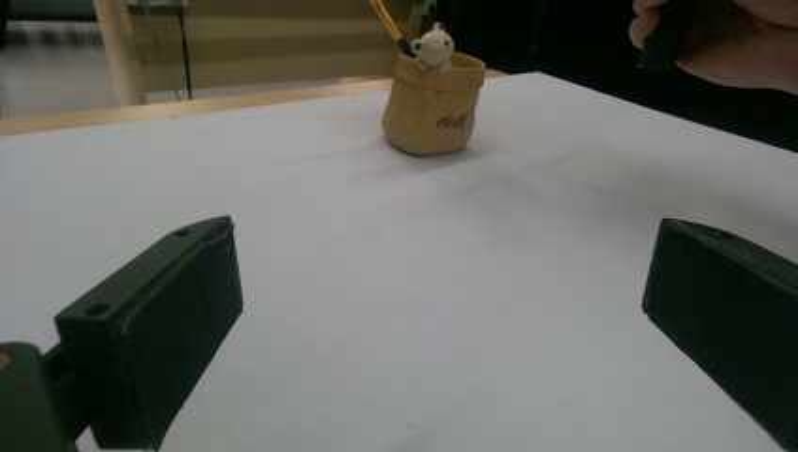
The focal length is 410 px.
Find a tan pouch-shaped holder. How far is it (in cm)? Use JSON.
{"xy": [428, 117], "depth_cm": 34.2}
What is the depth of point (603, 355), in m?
0.20
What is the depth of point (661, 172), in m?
0.41
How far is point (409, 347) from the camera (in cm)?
19.1
